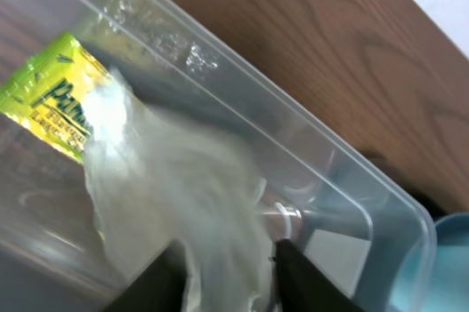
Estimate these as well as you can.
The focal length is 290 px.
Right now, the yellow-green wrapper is 135 millimeters from the gripper tips.
